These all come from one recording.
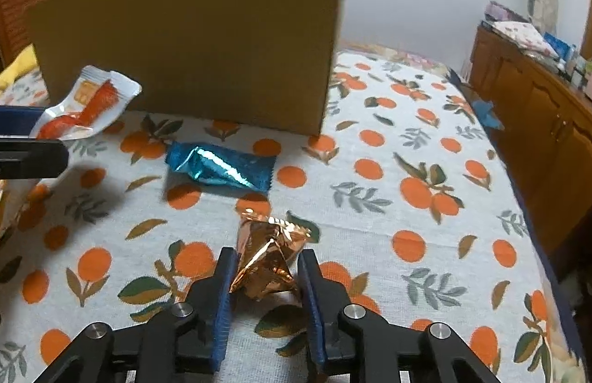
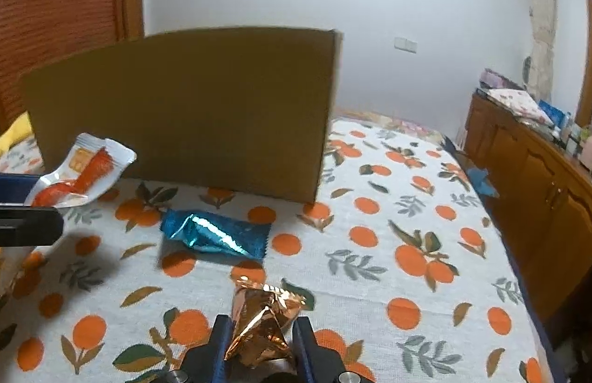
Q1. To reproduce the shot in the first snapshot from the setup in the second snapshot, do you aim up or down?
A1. down

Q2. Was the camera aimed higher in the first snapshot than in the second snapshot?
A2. no

